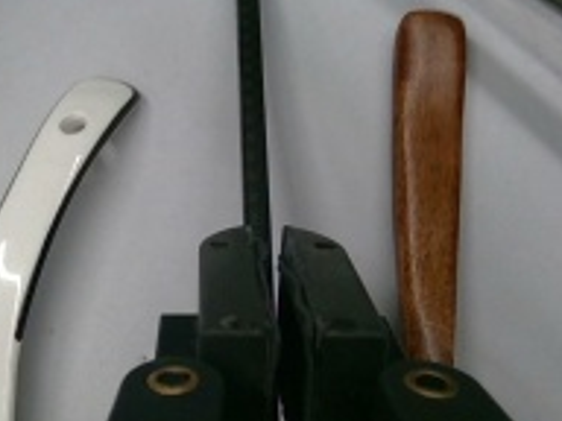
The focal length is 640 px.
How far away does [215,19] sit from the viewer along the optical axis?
169mm

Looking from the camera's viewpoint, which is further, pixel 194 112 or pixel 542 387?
pixel 194 112

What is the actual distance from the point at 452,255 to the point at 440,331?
0.055 ft

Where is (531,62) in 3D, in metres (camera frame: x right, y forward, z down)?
(0.059, 0.162, -0.035)

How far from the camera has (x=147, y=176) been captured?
0.489 ft

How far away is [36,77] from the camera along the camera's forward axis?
0.162 metres

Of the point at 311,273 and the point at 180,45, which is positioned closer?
the point at 311,273

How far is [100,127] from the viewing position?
14.2 centimetres

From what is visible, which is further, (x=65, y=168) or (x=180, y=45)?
(x=180, y=45)

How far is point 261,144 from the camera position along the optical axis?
149 millimetres

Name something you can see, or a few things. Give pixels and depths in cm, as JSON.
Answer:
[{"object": "wooden spoon", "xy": [428, 159], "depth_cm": 14.3}, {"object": "black chopstick", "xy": [250, 71], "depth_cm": 15.7}]

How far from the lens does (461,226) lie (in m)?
0.144

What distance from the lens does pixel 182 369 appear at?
6.9 centimetres

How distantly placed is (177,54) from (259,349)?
0.361 feet

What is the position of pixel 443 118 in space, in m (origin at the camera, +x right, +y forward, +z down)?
(0.035, 0.147, -0.020)

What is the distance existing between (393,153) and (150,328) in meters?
0.066

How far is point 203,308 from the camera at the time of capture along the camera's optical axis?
77mm

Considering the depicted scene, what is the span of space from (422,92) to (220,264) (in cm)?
8.2
